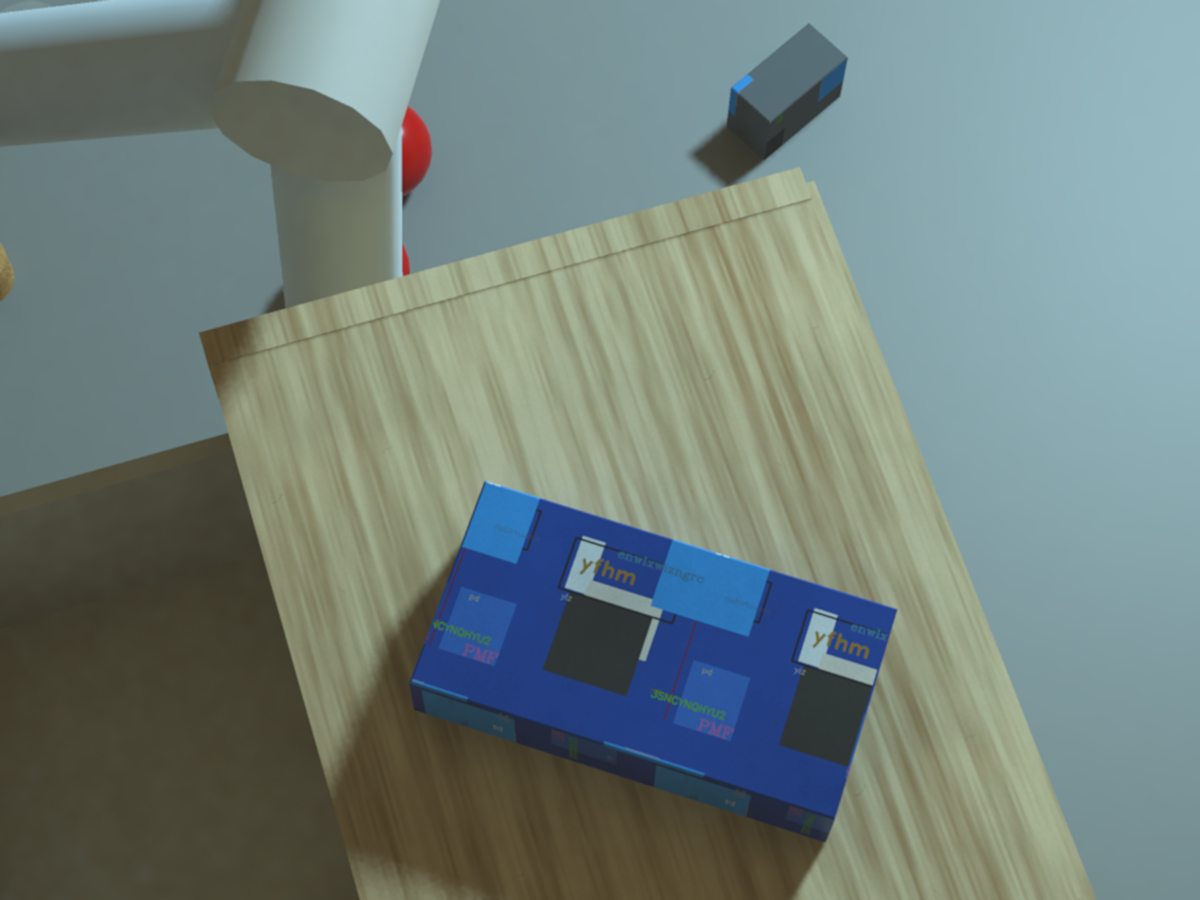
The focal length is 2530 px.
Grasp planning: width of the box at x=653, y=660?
0.085 meters
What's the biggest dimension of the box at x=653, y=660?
0.152 meters
